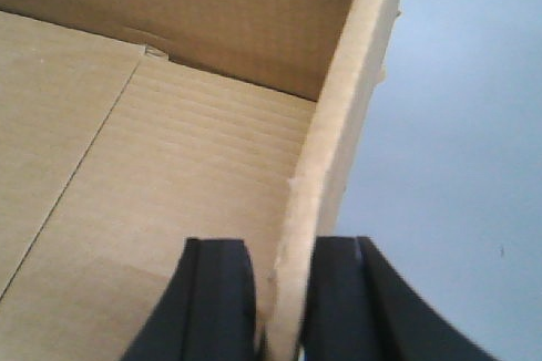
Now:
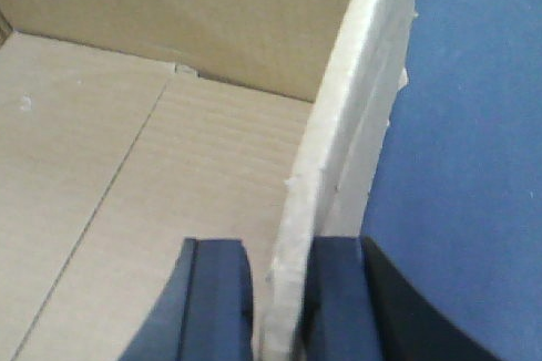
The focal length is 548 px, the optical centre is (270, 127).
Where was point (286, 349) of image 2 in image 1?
moved
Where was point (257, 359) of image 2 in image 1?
moved
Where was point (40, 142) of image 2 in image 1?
[6, 128]
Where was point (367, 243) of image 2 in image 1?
on the gripper
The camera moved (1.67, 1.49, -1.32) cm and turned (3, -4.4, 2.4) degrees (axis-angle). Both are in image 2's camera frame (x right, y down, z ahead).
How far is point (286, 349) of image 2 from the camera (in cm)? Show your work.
Same point in image 1: it moved, so can't triangulate
Estimated depth ≈ 9.3 cm
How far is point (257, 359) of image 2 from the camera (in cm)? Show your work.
Same point in image 1: it moved, so can't triangulate
Estimated depth ≈ 9.6 cm
